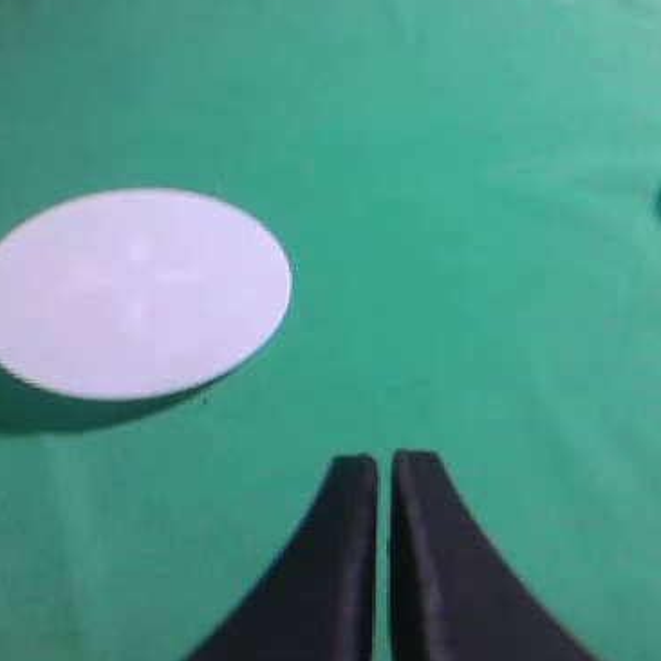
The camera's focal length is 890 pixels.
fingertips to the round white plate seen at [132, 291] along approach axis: 21.7 cm
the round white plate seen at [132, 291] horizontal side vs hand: left
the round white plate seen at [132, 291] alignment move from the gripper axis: left: 9.6 cm and down: 5.1 cm
